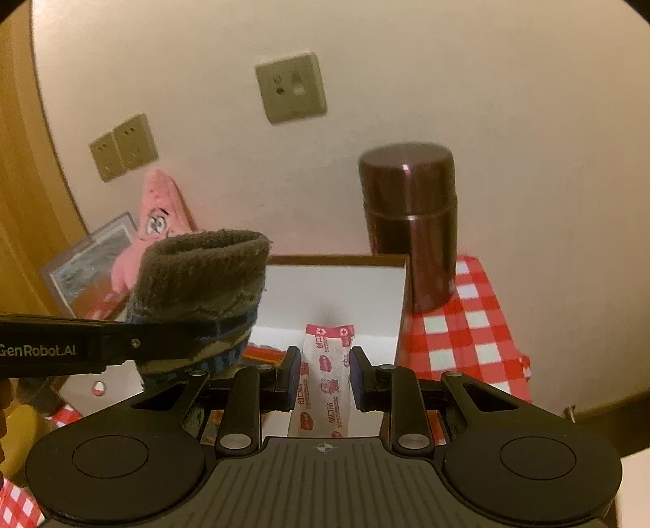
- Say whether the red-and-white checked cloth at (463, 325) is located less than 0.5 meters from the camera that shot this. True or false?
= True.
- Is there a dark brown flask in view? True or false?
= True.
